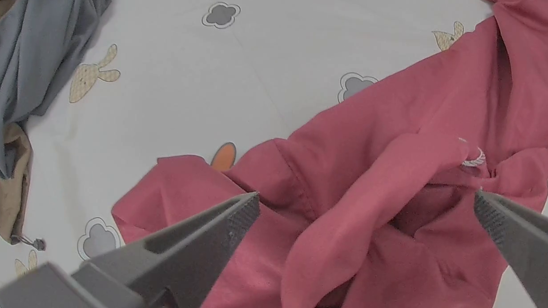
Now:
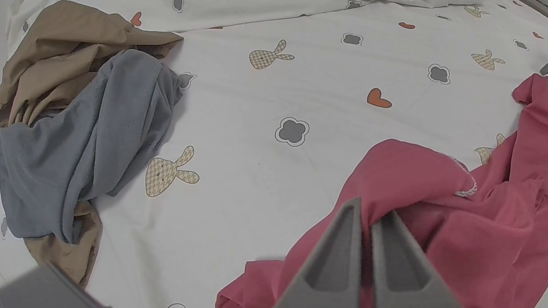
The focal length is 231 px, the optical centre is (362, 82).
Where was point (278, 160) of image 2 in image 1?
[203, 43]
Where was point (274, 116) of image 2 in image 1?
[203, 3]
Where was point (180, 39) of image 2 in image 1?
out of view
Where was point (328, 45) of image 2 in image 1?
out of view
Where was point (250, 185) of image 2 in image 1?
[171, 72]
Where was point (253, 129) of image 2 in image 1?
[179, 18]
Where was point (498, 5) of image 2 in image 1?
out of view
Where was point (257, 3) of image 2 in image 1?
out of view
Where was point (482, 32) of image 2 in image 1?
out of view
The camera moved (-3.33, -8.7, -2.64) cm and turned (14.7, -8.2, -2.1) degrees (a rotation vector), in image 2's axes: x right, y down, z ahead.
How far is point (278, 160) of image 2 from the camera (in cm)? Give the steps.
In image 1: (203, 43)
Lens distortion: too large to triangulate
Estimated depth ≈ 27.3 cm
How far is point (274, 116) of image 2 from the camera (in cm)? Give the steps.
In image 1: (203, 3)
Lens distortion: too large to triangulate
Estimated depth ≈ 32.1 cm
